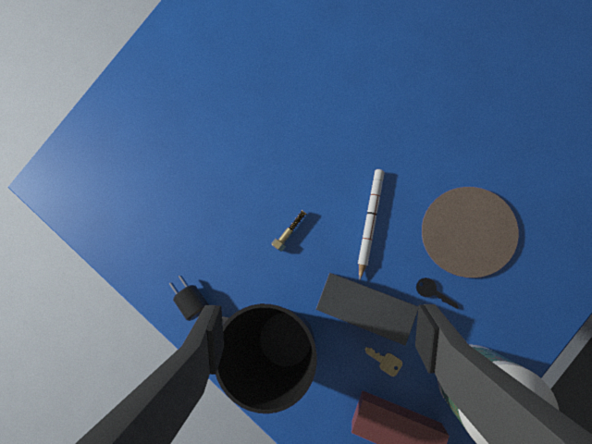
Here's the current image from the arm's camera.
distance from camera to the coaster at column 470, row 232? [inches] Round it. Estimated at 16 in.
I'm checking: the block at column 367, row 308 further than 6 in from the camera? yes
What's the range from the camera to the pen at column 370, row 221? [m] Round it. Depth: 0.42 m.
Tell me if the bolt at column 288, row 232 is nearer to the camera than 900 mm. yes
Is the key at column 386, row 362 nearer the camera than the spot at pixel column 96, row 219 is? yes
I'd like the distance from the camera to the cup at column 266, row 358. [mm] About 421 mm.
